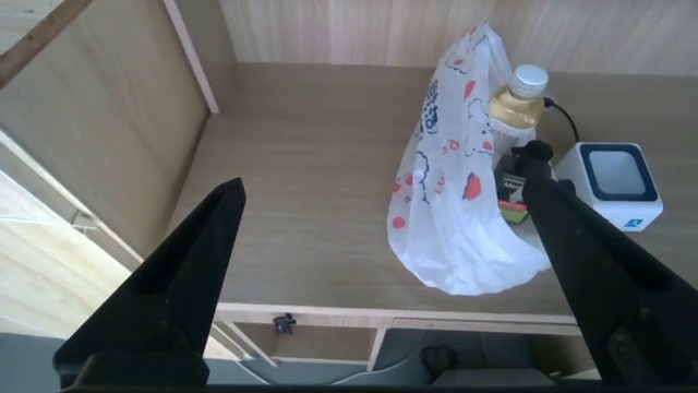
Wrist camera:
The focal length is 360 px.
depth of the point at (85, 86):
365 millimetres.
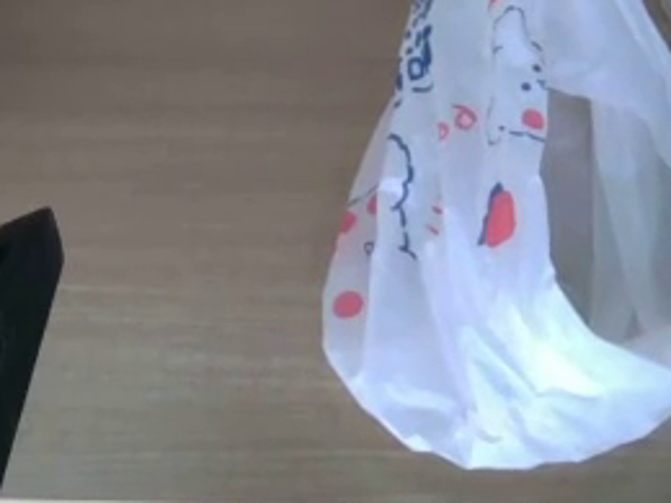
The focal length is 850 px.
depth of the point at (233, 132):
577 millimetres.
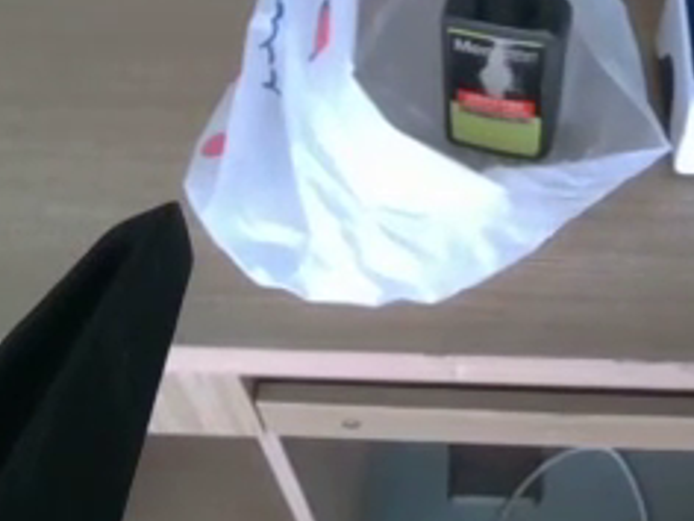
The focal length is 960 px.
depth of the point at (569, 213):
477 millimetres.
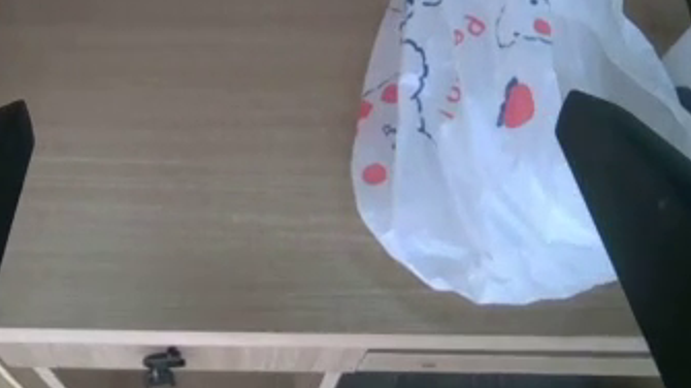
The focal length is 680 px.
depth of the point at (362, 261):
478 millimetres.
